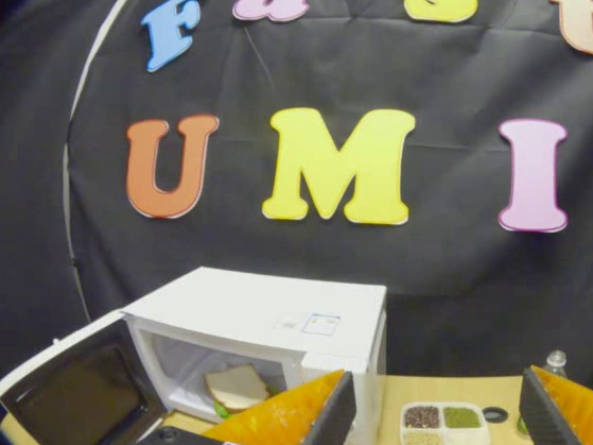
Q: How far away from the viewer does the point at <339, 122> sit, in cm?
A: I'd estimate 81.4 cm.
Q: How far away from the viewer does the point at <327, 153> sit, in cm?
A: I'd estimate 82.2 cm.
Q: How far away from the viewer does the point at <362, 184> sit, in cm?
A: I'd estimate 80.8 cm.
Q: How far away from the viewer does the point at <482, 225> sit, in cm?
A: I'd estimate 70.8 cm.
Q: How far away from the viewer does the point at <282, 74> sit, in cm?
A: I'd estimate 81.6 cm.
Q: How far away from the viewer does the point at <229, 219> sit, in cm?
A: I'd estimate 89.6 cm.
